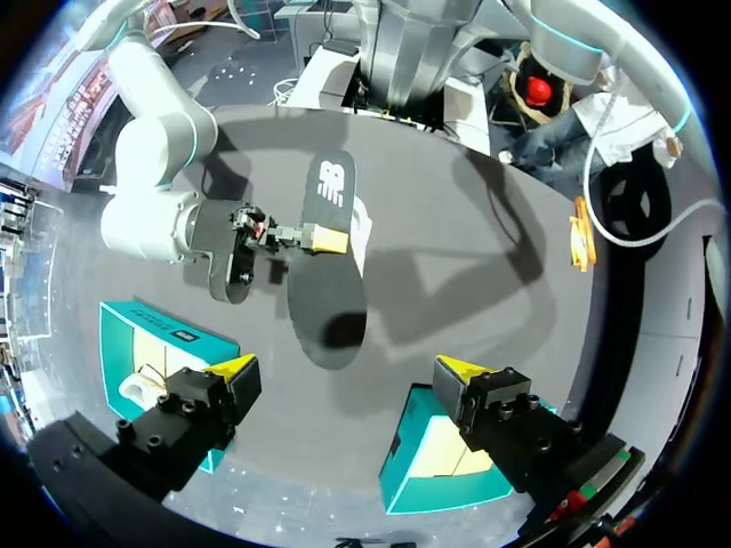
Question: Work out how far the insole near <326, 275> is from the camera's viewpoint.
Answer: That's 26.3 cm.

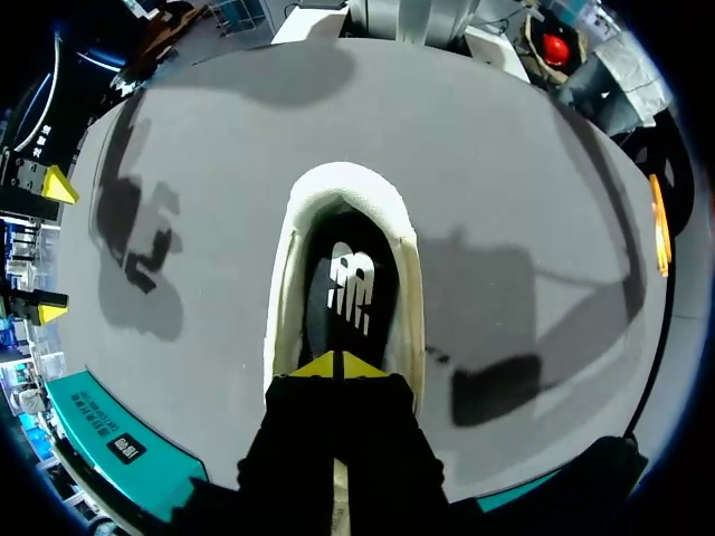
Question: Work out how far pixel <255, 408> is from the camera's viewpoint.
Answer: That's 19.8 cm.

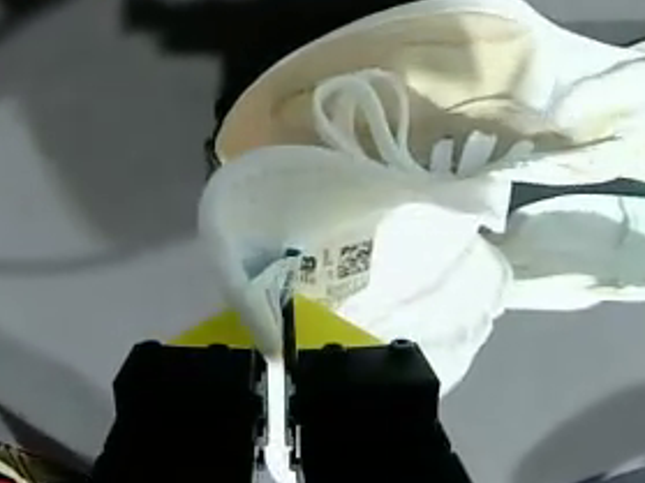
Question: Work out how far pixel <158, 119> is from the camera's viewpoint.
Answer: That's 21.7 cm.

